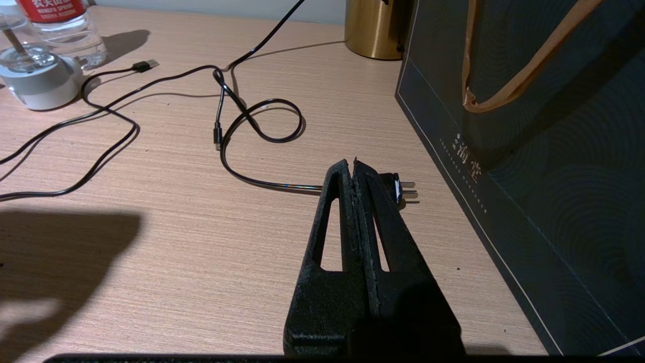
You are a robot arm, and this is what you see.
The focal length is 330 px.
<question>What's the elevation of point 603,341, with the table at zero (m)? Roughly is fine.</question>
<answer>Its height is 0.05 metres.</answer>
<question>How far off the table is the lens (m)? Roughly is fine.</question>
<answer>It's 0.23 metres up.</answer>
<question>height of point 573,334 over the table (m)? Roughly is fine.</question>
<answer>It's 0.03 metres up.</answer>
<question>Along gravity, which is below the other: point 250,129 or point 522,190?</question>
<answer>It's point 250,129.</answer>
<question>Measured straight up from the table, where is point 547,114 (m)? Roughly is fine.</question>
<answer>It's 0.12 metres up.</answer>
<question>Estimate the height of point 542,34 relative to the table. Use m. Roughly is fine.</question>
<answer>It's 0.16 metres up.</answer>
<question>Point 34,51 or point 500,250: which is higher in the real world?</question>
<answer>Point 34,51 is higher.</answer>
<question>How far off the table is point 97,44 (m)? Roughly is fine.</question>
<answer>Its height is 0.03 metres.</answer>
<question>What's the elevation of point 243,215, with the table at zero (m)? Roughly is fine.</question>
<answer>Its height is 0.00 metres.</answer>
